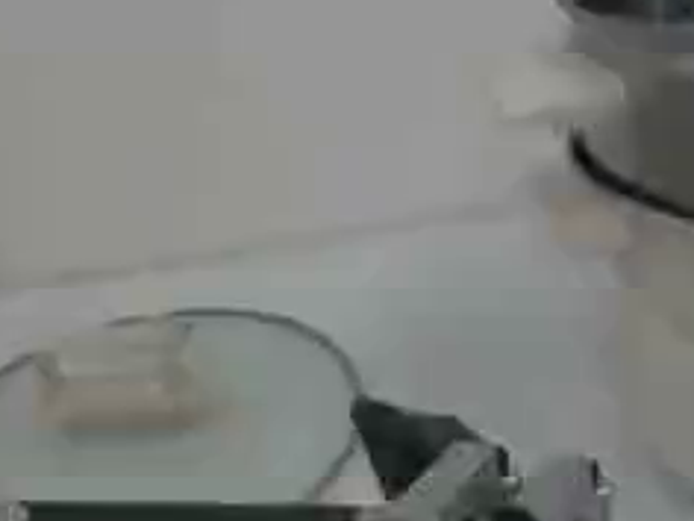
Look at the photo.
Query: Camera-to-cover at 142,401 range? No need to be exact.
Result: 573 millimetres
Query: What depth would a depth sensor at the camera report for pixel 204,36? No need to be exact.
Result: 746 millimetres
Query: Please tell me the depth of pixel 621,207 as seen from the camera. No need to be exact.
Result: 422 millimetres
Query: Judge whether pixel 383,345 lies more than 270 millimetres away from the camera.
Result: yes
